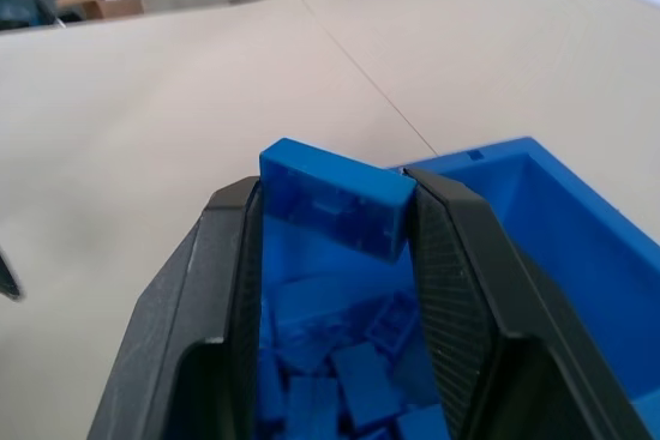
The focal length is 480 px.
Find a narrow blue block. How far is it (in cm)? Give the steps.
Location: (371, 399)
Edge pixels: (344, 393), (387, 379)
Size in pixels = sqrt((387 - 344)**2 + (393 - 379)**2) = 45 px
Actual size ~ 1.8 cm
Distance = focal length * actual size / size in pixels = 480 * 1.8 / 45 = 19.2 cm
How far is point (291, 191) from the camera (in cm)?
9.9
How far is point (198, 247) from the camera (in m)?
0.069
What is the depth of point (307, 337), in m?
0.199
